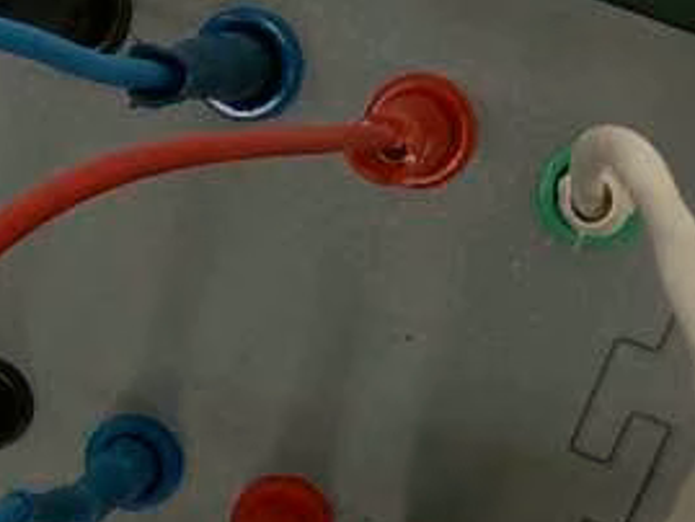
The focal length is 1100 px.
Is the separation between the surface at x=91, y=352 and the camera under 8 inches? yes
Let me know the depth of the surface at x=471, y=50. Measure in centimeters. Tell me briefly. Relative to the camera, the surface at x=471, y=50 sits at a depth of 13.7 centimeters.
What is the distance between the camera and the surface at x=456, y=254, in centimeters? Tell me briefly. The distance from the camera to the surface at x=456, y=254 is 14.2 centimeters.
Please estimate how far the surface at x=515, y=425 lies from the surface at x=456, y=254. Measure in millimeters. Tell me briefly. distance from the surface at x=515, y=425 to the surface at x=456, y=254 is roughly 24 millimeters
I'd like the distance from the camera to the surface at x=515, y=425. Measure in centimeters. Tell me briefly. Relative to the camera, the surface at x=515, y=425 sits at a depth of 14.4 centimeters.
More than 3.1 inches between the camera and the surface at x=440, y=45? yes
